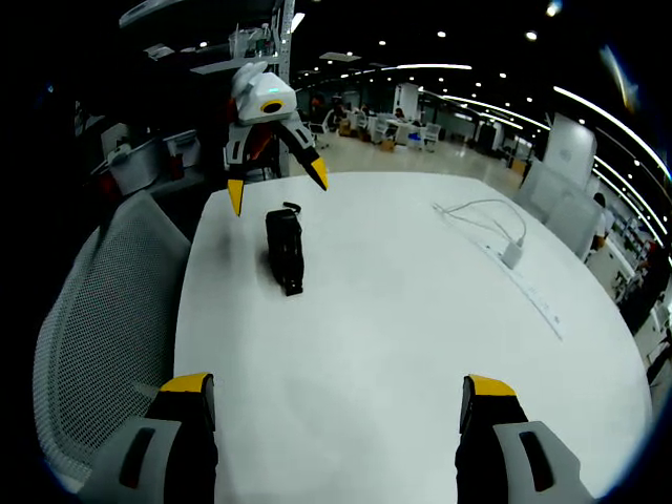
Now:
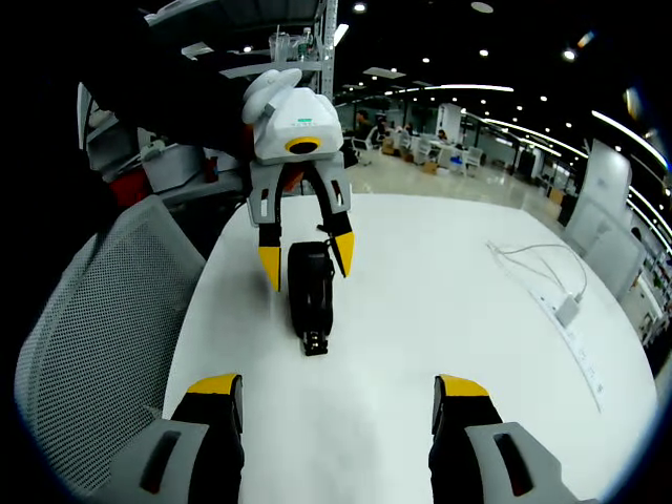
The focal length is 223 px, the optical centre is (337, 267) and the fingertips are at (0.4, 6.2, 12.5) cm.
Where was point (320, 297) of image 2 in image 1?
[293, 247]
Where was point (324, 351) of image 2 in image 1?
[301, 290]
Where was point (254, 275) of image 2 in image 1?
[236, 247]
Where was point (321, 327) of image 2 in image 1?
[296, 272]
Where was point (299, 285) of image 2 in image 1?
[277, 241]
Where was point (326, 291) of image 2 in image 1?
[297, 243]
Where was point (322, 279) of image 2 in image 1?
[294, 235]
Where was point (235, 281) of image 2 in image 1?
[221, 253]
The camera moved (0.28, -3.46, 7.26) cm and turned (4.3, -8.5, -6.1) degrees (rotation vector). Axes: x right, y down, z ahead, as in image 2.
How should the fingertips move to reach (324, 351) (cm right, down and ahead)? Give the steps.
Match in image 1: (301, 290)
Lens distortion: small
With the camera's turn undone = (301, 290) rotated by (-4.3, 8.5, 6.1) degrees = (331, 304)
Parallax in y = 304 - 351 = -47 px
Pixels from centre = 304 - 267 = 37 px
Depth = (focal length * move down - pixels from centre * move ahead) / parallax = (223 * (-3.46) - 37 * 7.26) / (-47) = (-771.58 - 268.62) / (-47) = -1040.2 / (-47) = 22.1 cm
Right of the camera ≈ -1.4 cm
Down from the camera ≈ 8.8 cm
Offset = (right, down, depth) - fingertips = (-1.4, 8.8, 22.1) - (0.4, 6.2, 12.5) = (-1.8, 2.6, 9.6) cm
Would the fingertips close on that exact spot? no
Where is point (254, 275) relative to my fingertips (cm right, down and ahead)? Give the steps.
Match in image 1: (236, 247)
Lens distortion: too large to triangulate
Depth by eye ≈ 31.7 cm
Right of the camera ≈ -12.5 cm
Down from the camera ≈ 1.2 cm
Offset = (right, down, depth) - fingertips = (-12.5, 1.2, 31.7) - (0.4, 6.2, 12.5) = (-12.9, -5.0, 19.2) cm
Would the fingertips close on that exact spot? no
